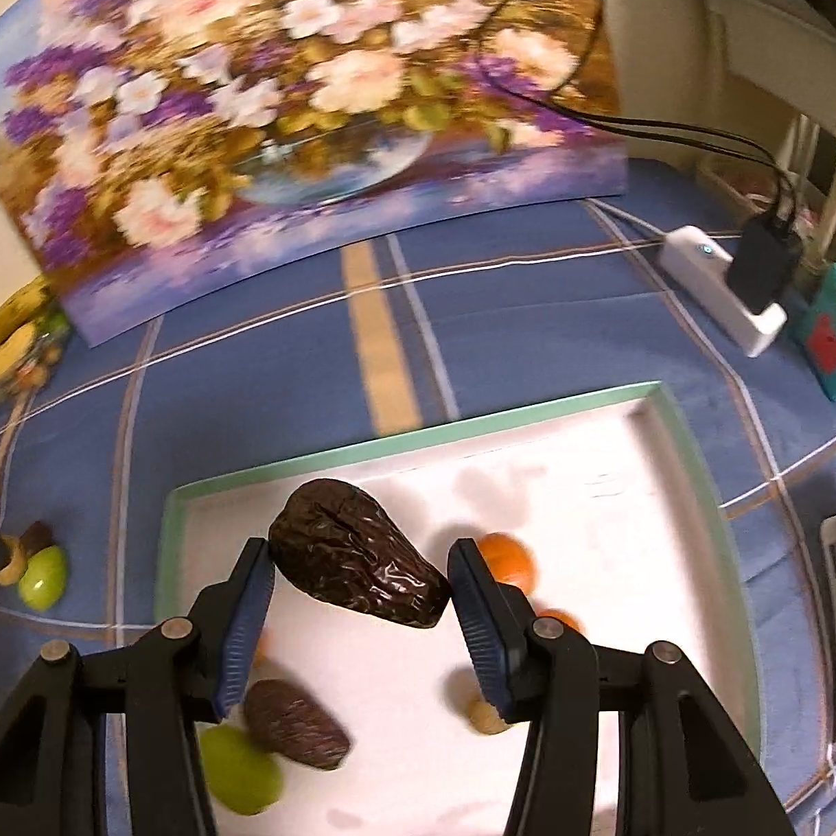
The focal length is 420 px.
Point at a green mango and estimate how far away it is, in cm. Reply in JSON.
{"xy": [241, 771], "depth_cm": 14.1}
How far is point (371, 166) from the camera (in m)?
0.29
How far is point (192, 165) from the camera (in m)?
0.27
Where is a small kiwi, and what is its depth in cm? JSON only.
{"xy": [486, 717], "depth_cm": 14.1}
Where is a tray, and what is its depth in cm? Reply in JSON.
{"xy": [624, 517], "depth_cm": 18.4}
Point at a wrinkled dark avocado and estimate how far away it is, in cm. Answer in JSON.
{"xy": [355, 565], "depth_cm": 10.1}
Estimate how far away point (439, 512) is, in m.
0.21
